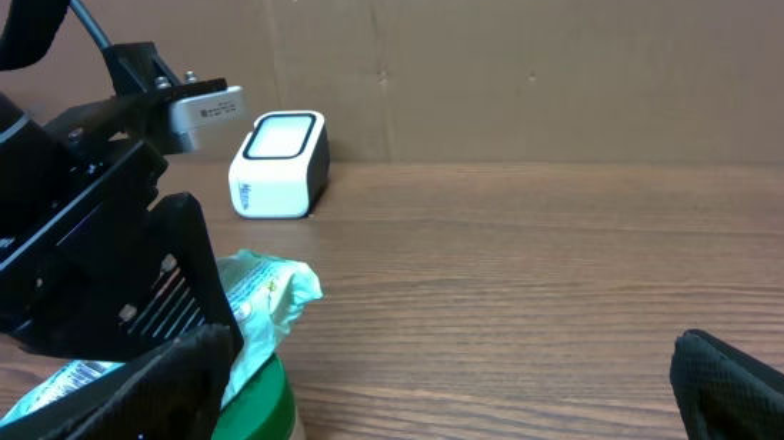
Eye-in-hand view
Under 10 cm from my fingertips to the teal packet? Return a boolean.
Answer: false
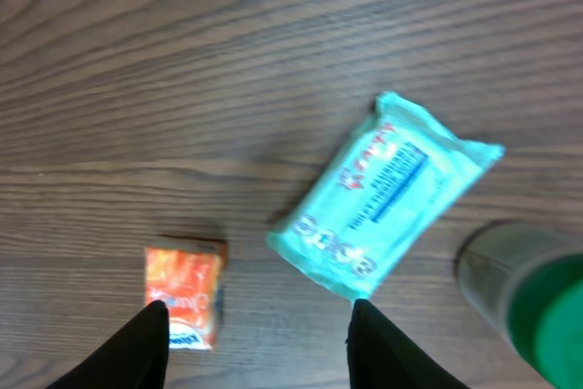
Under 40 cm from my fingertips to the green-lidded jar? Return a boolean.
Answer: true
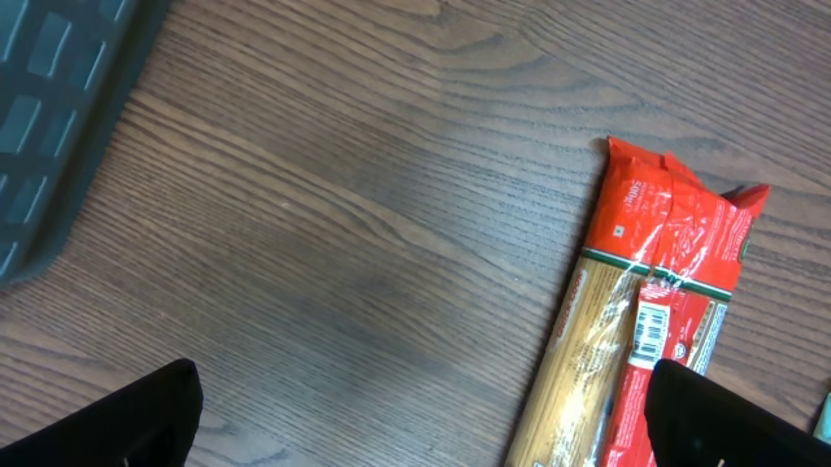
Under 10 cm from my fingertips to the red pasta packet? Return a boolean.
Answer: false
